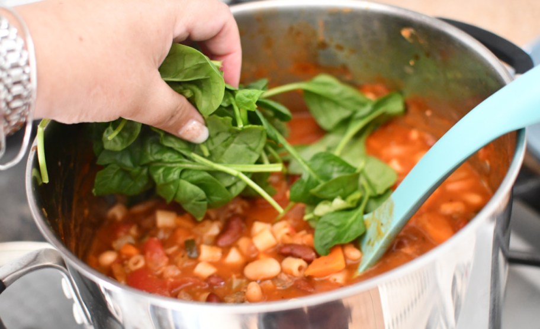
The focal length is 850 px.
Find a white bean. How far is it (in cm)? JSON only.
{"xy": [262, 269], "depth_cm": 39.9}
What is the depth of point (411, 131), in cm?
47.8
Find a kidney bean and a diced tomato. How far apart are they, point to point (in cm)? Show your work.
Kidney bean: pixel (298, 251), depth: about 40.2 cm
Diced tomato: pixel (147, 281), depth: about 40.7 cm
Offset in the image plane: about 7.4 cm
Depth offset = 40.7 - 40.2 = 0.5 cm
Total distance = sqrt(offset in the image plane^2 + depth offset^2) = sqrt(7.4^2 + 0.5^2) = 7.4 cm
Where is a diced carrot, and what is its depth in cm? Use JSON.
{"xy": [327, 264], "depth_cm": 39.6}
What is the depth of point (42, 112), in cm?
31.8
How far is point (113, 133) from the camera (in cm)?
37.4
